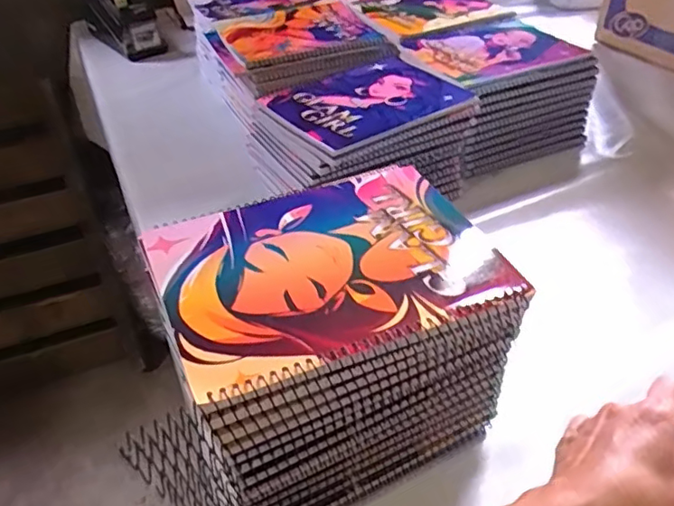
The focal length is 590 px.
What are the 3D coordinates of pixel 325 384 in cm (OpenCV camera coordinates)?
(-0.6, 6.9, 30.9)

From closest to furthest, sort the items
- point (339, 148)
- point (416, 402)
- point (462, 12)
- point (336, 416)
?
point (336, 416) → point (416, 402) → point (339, 148) → point (462, 12)

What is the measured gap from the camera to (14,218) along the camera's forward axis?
1.297m

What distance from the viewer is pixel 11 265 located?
1.337 m

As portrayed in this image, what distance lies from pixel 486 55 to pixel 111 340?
45.43 inches

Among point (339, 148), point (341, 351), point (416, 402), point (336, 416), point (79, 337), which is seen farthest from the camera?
point (79, 337)

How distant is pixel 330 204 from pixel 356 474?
18.1 centimetres

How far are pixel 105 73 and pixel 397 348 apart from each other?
1.013m

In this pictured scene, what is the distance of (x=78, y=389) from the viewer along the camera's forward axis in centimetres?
135.2

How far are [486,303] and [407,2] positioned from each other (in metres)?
0.678

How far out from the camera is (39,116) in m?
1.250

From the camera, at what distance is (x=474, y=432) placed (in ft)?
1.453

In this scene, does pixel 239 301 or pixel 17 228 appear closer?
pixel 239 301

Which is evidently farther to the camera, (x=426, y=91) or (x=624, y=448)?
(x=426, y=91)

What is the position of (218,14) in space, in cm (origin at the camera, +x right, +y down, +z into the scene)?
(-17.3, -34.7, 85.5)

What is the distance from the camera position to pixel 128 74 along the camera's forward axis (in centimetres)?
106.0

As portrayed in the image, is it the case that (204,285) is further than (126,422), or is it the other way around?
(126,422)

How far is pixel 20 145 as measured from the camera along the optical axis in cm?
120.9

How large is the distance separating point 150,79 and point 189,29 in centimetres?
15.6

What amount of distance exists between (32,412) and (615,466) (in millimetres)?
1325

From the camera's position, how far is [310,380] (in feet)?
0.982

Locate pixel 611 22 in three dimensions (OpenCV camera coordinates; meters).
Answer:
(0.460, -0.387, 0.983)

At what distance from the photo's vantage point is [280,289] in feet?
1.103
